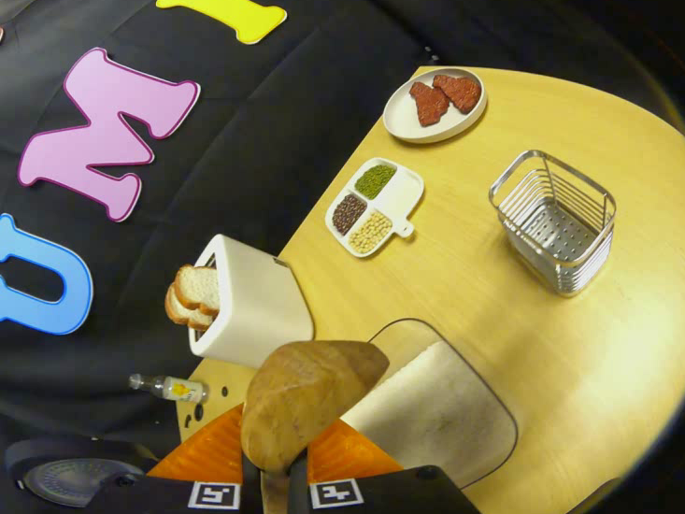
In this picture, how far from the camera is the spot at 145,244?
From the lens, the spot at 145,244 is about 550 mm away.

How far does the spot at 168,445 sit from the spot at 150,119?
In the real scene, the spot at 150,119 and the spot at 168,445 are separated by 1028 mm, point to point.

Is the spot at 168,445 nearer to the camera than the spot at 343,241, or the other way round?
Comparing how far the spot at 343,241 and the spot at 168,445 are from the camera, the nearer is the spot at 343,241.

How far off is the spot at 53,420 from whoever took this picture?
In this image, the depth of the spot at 53,420 is roughly 416 mm.

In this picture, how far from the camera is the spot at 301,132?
Seen from the camera, the spot at 301,132 lies at a depth of 636 mm.

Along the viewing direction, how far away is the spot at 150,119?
In camera coordinates, the spot at 150,119 has a depth of 456 mm.

